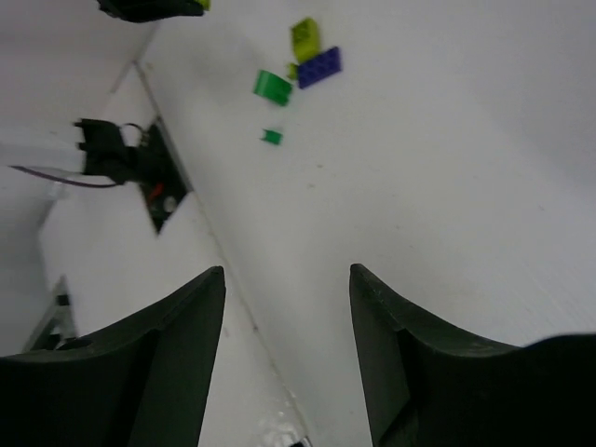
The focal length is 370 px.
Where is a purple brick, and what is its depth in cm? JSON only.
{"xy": [326, 64], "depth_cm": 45.4}
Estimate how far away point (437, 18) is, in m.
0.38
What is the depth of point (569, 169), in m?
0.30
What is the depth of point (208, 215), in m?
0.59
